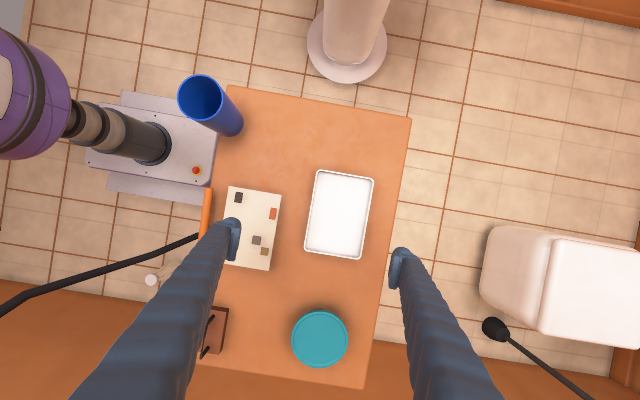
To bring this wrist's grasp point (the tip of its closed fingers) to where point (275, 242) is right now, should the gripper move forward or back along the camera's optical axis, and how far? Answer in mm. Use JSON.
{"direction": "forward", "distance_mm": 187}

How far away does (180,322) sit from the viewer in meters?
0.084

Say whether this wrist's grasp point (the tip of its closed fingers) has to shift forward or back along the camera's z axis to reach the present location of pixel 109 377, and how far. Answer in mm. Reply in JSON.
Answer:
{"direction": "back", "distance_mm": 239}

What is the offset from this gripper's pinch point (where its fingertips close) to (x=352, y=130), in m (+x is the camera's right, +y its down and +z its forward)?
(0.075, -0.211, 0.185)

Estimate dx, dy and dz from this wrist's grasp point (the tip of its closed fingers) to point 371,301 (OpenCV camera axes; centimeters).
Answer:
(11.6, 15.2, 19.3)

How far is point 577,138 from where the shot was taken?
4.273 feet

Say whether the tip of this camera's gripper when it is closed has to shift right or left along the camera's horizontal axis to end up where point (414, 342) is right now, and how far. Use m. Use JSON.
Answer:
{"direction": "right", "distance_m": 0.055}

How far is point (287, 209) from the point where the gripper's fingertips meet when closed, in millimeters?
201

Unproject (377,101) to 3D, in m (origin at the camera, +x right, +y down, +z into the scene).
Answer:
(0.321, -0.550, 1.278)

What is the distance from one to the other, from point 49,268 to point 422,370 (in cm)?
195.1

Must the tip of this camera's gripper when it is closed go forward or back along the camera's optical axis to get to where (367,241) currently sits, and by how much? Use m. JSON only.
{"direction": "forward", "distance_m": 0.190}

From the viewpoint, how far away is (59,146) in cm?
125.1

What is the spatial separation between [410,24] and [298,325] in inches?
61.86

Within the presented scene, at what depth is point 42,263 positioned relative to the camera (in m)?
1.263

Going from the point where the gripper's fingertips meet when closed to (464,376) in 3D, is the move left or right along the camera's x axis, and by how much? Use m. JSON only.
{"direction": "right", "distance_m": 0.058}

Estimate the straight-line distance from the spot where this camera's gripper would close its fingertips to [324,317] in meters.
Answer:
0.231

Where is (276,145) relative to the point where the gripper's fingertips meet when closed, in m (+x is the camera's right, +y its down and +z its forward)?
(-0.085, -0.179, 0.183)

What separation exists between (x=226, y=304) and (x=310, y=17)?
146.0cm

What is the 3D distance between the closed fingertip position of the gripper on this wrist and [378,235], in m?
0.231

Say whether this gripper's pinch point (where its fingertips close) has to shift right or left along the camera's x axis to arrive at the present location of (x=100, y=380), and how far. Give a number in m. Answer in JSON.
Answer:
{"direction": "left", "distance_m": 0.047}
